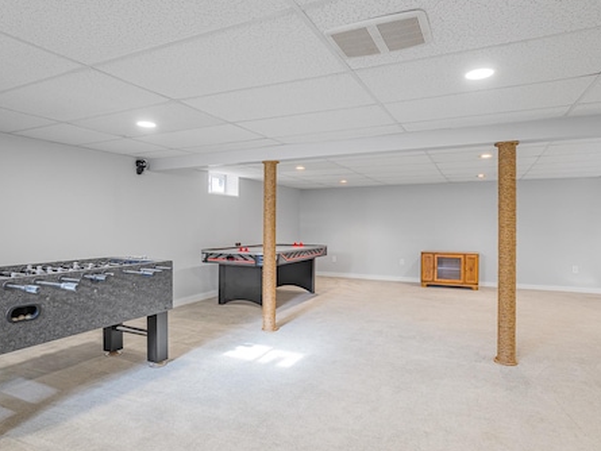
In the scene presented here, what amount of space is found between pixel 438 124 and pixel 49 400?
4.04 meters

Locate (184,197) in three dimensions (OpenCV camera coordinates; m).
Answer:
(-1.94, -0.45, 6.36)

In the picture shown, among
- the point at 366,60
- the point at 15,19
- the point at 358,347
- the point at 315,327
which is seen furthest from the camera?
the point at 315,327

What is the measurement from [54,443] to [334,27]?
2.84m

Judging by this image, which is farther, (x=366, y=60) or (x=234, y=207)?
(x=234, y=207)

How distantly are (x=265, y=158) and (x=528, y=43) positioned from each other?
3280 millimetres

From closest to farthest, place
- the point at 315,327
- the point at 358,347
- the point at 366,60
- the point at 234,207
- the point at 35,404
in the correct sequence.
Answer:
the point at 366,60, the point at 35,404, the point at 358,347, the point at 315,327, the point at 234,207

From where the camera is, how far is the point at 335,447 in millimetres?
2203

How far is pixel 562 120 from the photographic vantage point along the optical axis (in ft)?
11.2

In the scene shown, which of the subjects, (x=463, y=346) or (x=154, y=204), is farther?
(x=154, y=204)

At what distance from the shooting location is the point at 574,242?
7.47 meters

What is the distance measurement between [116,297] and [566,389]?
3740 millimetres

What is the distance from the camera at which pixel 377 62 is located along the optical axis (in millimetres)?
2298

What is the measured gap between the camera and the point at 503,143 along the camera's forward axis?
3.65 meters

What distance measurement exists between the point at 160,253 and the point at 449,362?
437cm

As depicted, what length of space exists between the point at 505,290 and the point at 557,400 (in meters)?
1.05

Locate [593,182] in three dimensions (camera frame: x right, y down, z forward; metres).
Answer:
(5.75, -0.82, 7.33)

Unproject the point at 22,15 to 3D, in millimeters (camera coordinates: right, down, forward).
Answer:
(-1278, -963, 1778)

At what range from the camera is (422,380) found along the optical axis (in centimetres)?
319

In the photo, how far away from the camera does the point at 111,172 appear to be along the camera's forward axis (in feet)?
17.1

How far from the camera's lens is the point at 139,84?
8.74 ft

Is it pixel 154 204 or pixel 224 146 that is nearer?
pixel 224 146

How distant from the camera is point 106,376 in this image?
3.26 meters
